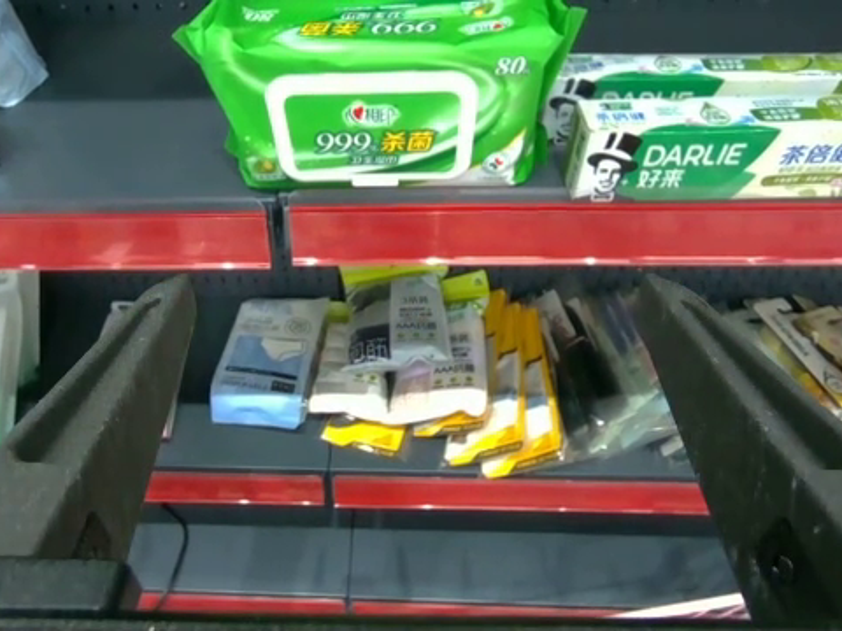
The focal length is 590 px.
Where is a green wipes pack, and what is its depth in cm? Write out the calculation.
Position in the image: (379, 93)
Edge pixels: (216, 94), (542, 94)
Size in the image = 542 - 216 = 326 px
True size ≈ 18.3 cm
Distance = focal length * true size / size in the image = 590 * 18.3 / 326 = 33.1 cm
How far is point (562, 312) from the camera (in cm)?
78.3
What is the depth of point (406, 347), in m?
0.705
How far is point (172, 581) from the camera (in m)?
1.018
